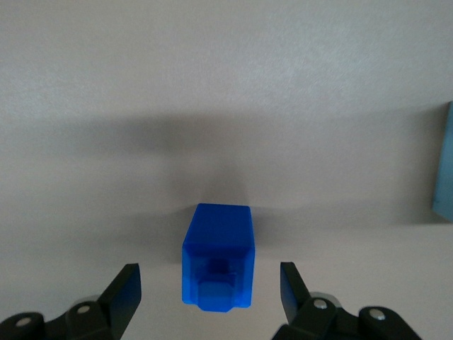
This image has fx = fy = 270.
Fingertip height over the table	84 mm
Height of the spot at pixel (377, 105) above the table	0 mm
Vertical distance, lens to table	221 mm
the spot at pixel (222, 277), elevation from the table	77 mm
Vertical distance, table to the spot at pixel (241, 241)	60 mm
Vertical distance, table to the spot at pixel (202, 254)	68 mm
